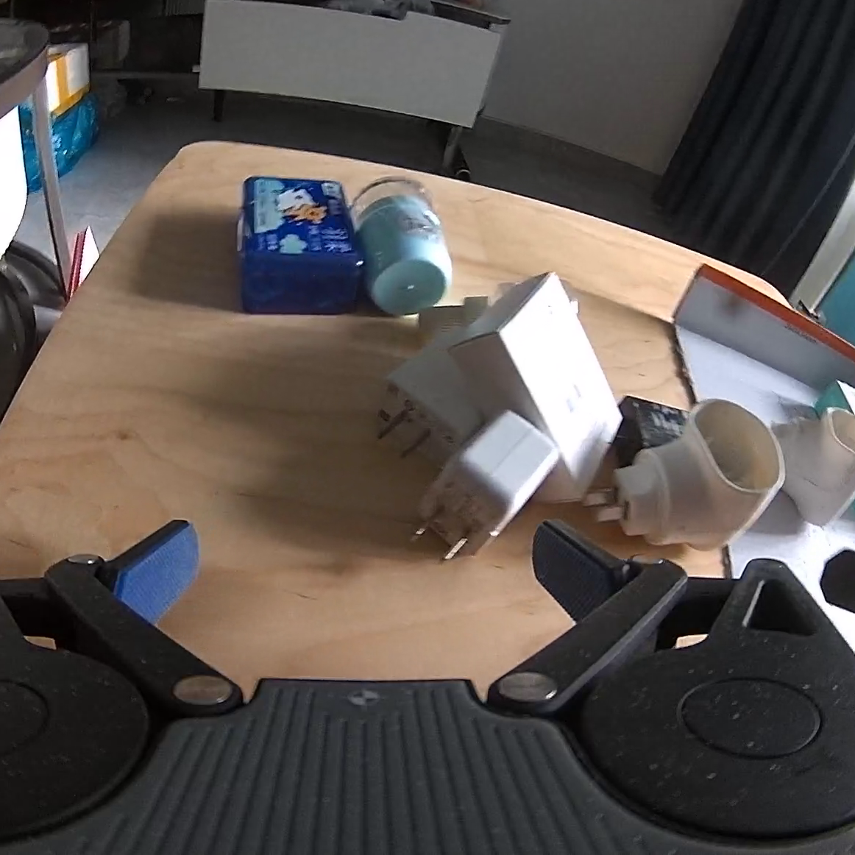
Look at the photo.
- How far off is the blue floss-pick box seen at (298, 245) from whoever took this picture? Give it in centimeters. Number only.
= 24.7
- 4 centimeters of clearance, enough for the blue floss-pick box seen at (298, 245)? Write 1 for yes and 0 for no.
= 0
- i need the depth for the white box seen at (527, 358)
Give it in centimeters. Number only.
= 18.9
